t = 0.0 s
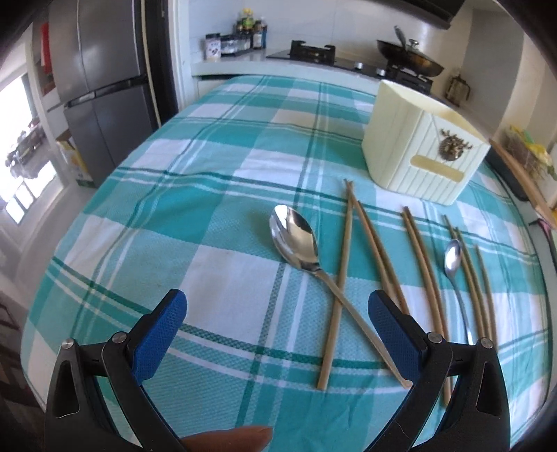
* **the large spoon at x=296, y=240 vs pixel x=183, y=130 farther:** pixel x=183, y=130
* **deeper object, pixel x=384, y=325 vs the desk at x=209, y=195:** the desk at x=209, y=195
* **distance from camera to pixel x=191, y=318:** 0.151 m
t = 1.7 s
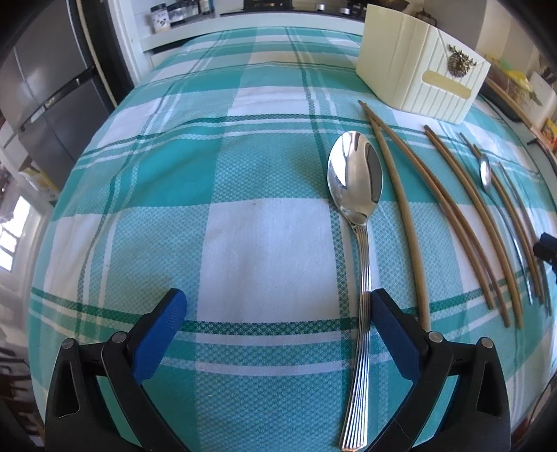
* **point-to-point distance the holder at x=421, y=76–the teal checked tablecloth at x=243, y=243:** 0.253 m
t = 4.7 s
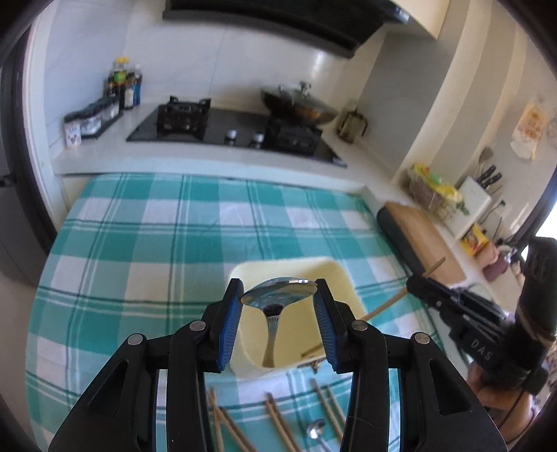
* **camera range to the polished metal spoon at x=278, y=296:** 0.107 m
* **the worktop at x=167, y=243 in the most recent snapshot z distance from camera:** 0.372 m
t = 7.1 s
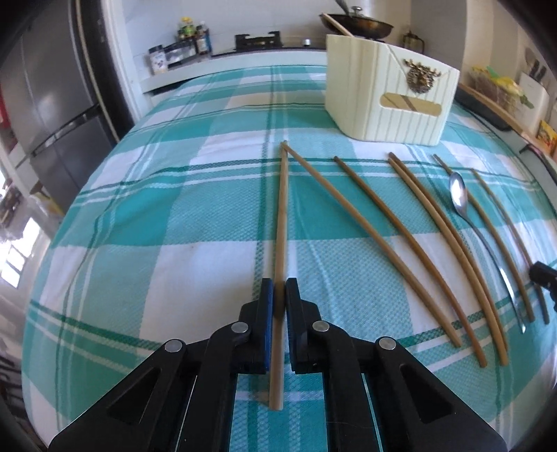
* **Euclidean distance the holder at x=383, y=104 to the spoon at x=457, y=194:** 0.124 m
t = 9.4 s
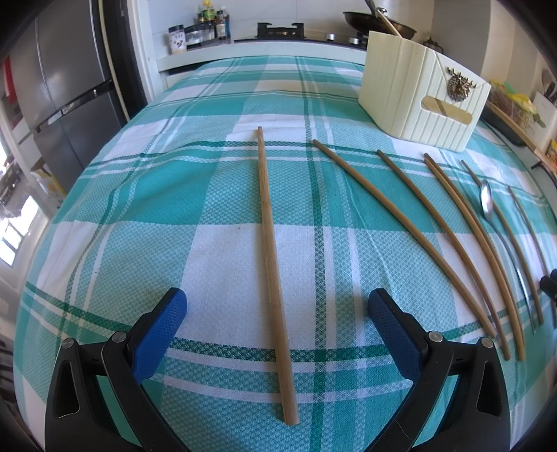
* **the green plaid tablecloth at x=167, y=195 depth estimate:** 0.153 m
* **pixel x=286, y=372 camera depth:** 0.086 m
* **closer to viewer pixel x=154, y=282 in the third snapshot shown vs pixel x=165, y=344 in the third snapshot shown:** pixel x=165, y=344 in the third snapshot shown
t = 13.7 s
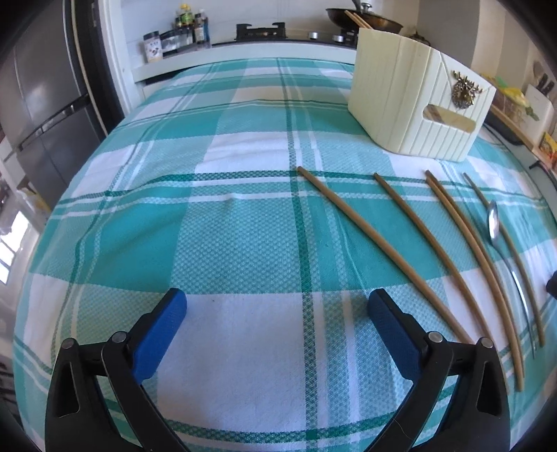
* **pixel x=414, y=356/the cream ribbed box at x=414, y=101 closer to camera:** pixel x=414, y=356
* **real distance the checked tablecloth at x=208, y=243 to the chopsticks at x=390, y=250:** 0.115 m
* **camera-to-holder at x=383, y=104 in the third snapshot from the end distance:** 0.186 m
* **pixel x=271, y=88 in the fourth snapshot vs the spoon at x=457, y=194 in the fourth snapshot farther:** pixel x=271, y=88 in the fourth snapshot
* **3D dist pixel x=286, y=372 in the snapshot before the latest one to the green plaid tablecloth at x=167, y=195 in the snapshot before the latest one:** 0.148 m
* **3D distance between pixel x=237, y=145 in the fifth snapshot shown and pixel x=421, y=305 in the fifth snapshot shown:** 0.197 m
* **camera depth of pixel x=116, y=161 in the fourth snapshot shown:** 0.246 m
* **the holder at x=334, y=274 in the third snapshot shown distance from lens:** 0.290 m
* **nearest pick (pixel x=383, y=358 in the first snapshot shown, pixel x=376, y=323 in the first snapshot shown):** pixel x=376, y=323 in the first snapshot shown
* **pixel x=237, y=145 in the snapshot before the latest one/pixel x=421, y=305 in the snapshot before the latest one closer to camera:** pixel x=421, y=305 in the snapshot before the latest one
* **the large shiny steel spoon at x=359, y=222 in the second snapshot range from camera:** 0.126 m
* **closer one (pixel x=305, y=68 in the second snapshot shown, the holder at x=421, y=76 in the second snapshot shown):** the holder at x=421, y=76 in the second snapshot shown
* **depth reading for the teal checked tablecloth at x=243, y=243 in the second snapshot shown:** 0.123 m
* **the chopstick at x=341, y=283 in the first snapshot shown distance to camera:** 0.176 m
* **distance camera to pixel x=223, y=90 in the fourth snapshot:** 0.394 m
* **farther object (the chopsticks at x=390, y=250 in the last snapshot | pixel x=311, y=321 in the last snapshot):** the chopsticks at x=390, y=250 in the last snapshot
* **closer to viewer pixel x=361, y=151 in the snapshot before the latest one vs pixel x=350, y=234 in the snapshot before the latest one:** pixel x=350, y=234 in the snapshot before the latest one
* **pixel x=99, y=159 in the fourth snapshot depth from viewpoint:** 0.647 m
